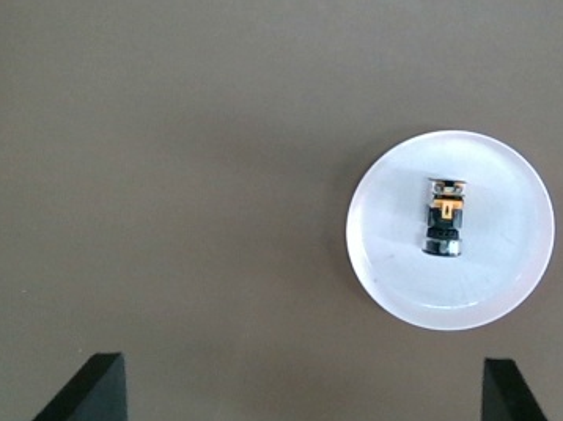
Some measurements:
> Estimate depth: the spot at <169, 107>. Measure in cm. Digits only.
56
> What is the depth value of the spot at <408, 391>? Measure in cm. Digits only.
60
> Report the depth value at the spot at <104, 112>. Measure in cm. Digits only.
57
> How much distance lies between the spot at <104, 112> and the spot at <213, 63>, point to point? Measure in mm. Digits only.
111
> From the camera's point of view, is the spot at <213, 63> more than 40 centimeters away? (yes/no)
yes
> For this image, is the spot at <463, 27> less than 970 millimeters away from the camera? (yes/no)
yes
